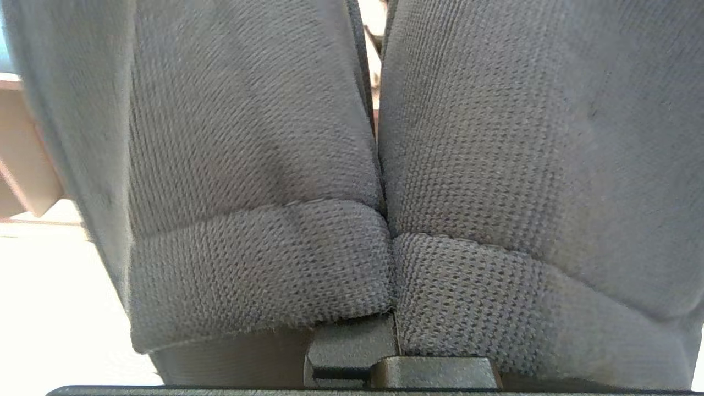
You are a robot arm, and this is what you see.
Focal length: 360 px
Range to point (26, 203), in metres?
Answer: 0.796 metres
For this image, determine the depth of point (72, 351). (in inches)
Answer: 27.3 inches
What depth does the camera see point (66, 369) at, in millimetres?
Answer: 668 millimetres
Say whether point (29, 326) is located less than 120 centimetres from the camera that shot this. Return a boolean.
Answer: True
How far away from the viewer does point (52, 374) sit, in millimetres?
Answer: 661 millimetres
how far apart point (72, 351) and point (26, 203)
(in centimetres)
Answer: 36.2 centimetres
